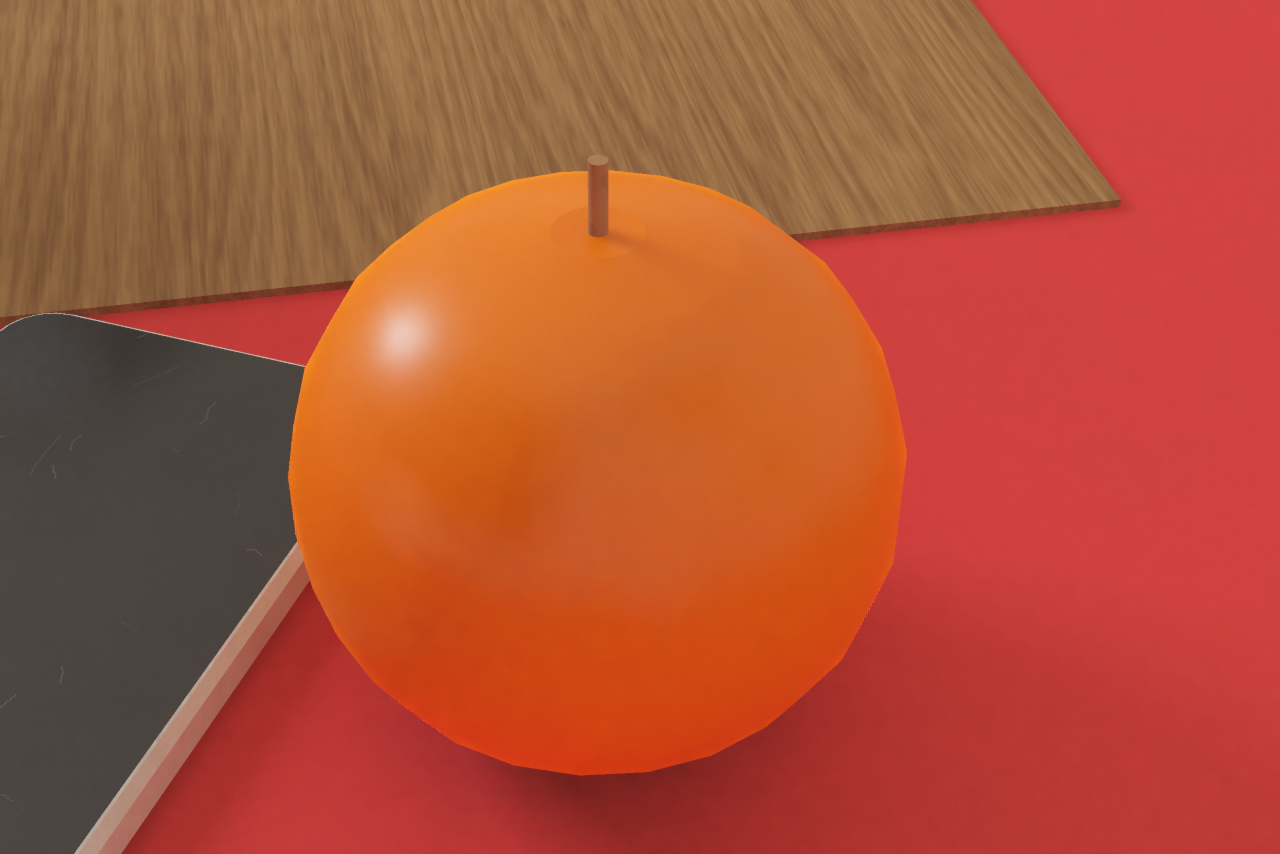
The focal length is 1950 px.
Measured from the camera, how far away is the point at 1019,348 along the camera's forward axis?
350 mm

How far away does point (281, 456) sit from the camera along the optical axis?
1.021 ft

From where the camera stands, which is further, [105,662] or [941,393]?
[941,393]

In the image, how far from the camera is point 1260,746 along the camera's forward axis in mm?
276

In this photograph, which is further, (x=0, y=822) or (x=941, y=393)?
(x=941, y=393)

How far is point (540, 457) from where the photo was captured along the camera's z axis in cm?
22.3

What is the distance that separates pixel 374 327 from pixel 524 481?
0.102 ft

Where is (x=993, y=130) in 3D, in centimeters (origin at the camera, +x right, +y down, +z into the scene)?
(7.4, -6.2, 40.8)

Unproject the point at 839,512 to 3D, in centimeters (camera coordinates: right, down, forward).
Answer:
(2.4, 1.0, 23.5)

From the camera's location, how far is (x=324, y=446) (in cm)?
23.9

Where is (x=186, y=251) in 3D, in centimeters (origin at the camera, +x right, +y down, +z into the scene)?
(-8.6, -3.3, 36.9)

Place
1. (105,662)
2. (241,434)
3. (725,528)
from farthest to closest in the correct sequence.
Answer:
(241,434)
(105,662)
(725,528)

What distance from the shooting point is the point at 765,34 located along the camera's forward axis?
440 millimetres

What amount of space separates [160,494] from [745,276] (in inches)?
4.46

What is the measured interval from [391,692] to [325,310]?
0.405 feet

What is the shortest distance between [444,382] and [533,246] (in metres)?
0.02

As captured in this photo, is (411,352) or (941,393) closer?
(411,352)

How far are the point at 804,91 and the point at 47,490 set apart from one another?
0.628 ft

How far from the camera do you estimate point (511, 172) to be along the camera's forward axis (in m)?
0.39

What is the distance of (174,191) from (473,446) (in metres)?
0.18

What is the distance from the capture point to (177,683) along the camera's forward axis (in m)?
0.27

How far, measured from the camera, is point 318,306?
35.8 centimetres

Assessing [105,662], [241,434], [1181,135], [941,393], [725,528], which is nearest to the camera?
[725,528]
